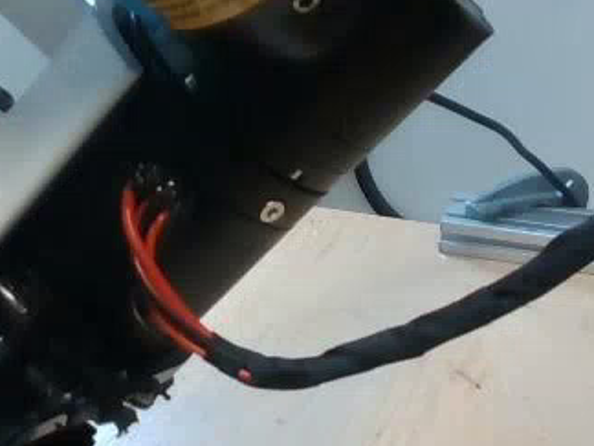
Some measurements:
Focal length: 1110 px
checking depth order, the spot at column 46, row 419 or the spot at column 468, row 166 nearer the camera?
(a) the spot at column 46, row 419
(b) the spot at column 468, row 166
(a)
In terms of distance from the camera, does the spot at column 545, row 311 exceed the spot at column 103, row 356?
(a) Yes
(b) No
(a)
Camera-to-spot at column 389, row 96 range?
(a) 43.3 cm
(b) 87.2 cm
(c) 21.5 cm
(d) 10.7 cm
(c)
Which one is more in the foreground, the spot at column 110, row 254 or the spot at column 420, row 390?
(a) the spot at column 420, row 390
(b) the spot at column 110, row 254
(b)
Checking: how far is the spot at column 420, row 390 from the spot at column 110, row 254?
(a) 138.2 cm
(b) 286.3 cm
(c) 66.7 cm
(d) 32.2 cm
(d)
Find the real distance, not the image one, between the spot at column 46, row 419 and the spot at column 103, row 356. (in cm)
1.8 cm
